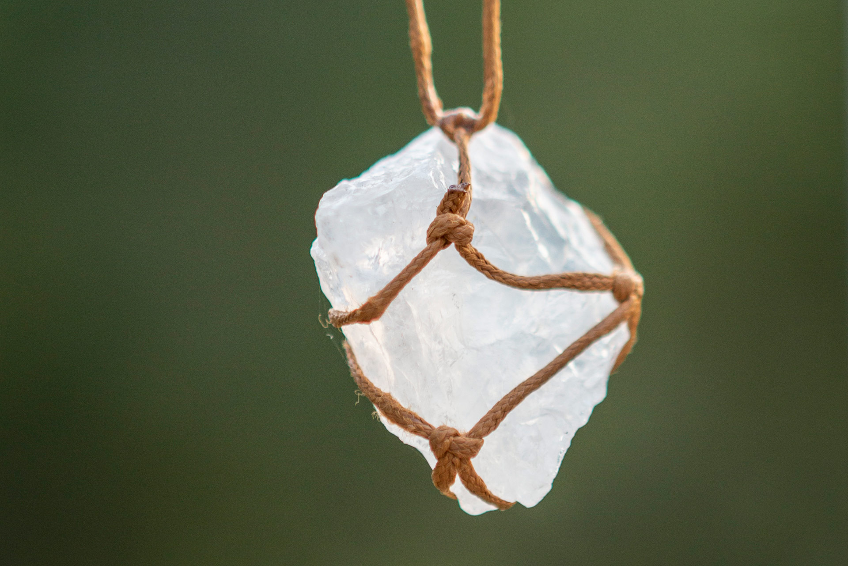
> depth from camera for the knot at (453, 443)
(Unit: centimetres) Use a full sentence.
The camera is separated from the knot at (453, 443) by 6.8cm.
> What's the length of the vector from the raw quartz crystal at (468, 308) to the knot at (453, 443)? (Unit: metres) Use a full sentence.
The direct distance between the raw quartz crystal at (468, 308) and the knot at (453, 443) works out to 0.013m.
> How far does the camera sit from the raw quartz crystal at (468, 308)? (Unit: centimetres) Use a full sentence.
The z-distance from the camera to the raw quartz crystal at (468, 308) is 7.4cm.
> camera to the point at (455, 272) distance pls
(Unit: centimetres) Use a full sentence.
The camera sees the point at (455, 272) at a depth of 7.3cm.
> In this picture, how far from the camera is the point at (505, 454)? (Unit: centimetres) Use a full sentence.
The distance from the camera to the point at (505, 454) is 7.4cm.
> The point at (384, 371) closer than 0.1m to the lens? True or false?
true
